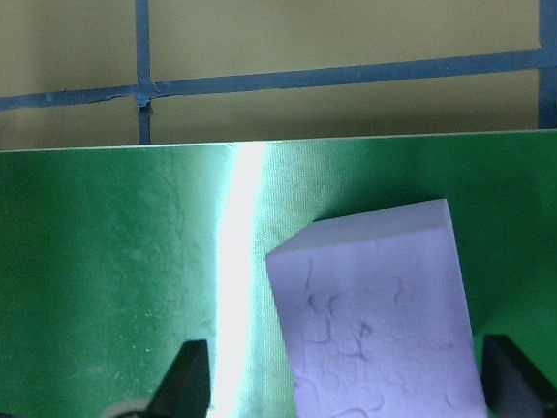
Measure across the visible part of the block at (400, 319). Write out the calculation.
Real span ≈ 5.9 cm
Edges: (284, 341), (467, 307)
Apparent span = √((467 − 284)² + (341 − 307)²) = 186 px
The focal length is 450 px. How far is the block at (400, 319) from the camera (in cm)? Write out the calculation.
Distance from the camera = focal length × real span ÷ apparent span = 450 × 5.9 ÷ 186 = 14.3 cm
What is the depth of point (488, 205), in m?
0.183
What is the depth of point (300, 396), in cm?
14.7
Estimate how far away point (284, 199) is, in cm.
20.5
